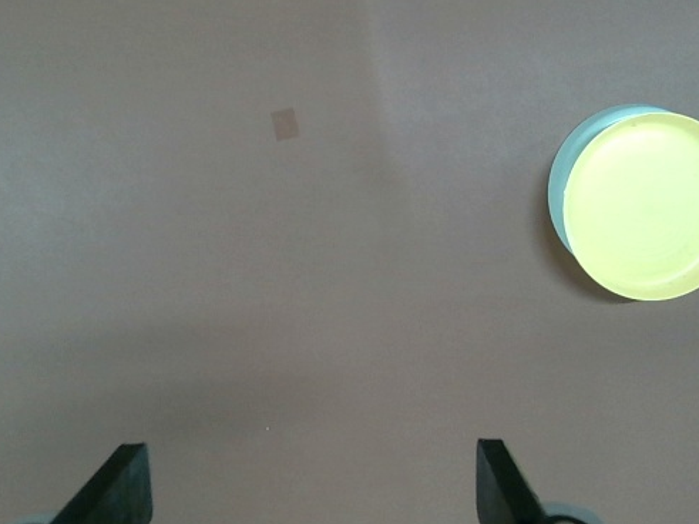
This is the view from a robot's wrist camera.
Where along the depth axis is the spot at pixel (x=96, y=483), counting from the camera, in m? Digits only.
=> 0.129
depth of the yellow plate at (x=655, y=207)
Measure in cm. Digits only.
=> 55.7
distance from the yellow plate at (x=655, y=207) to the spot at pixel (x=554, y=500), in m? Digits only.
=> 0.328
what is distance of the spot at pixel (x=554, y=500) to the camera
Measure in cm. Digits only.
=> 59.8
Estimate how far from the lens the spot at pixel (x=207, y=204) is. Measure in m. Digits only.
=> 0.562
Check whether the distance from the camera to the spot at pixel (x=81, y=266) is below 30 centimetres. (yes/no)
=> no
